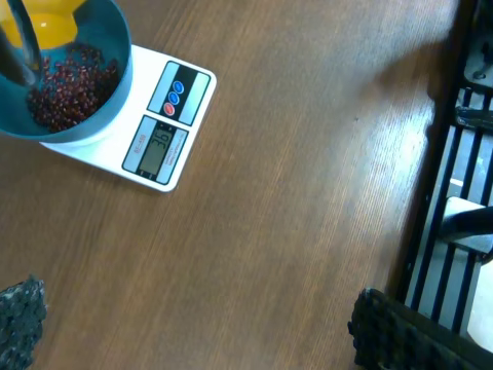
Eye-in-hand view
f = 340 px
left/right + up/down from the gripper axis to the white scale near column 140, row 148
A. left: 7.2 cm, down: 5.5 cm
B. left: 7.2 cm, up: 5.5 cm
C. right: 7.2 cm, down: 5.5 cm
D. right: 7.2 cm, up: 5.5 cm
A.
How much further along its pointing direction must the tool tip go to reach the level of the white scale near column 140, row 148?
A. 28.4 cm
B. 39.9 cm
A.
